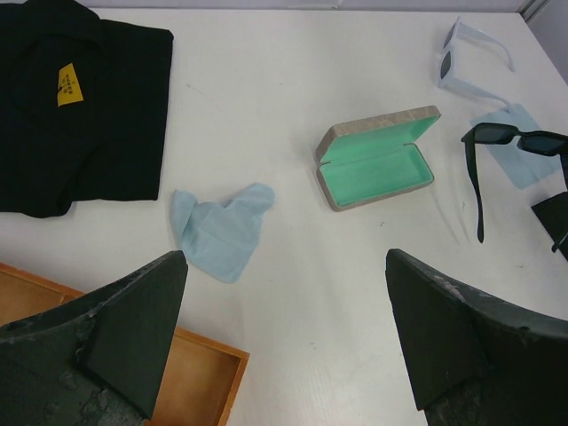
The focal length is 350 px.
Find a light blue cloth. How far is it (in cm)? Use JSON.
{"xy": [217, 235], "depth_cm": 38.8}
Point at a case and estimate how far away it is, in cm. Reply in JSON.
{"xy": [371, 161], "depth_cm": 47.9}
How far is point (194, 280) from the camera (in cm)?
37.3
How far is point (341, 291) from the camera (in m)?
0.405
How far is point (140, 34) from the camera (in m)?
0.466
